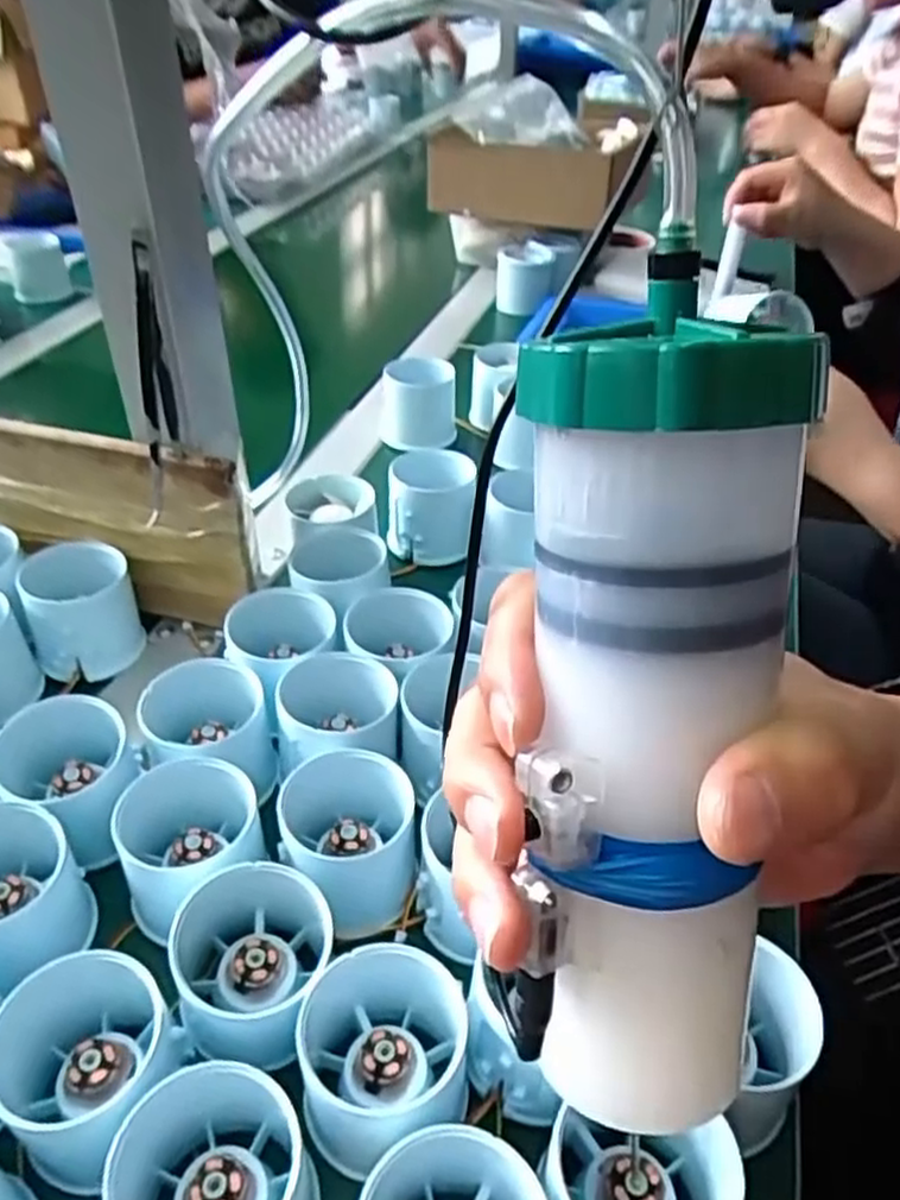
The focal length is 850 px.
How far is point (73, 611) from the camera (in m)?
0.414
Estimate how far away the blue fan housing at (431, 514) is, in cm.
51.7
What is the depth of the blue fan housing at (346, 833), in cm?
33.3
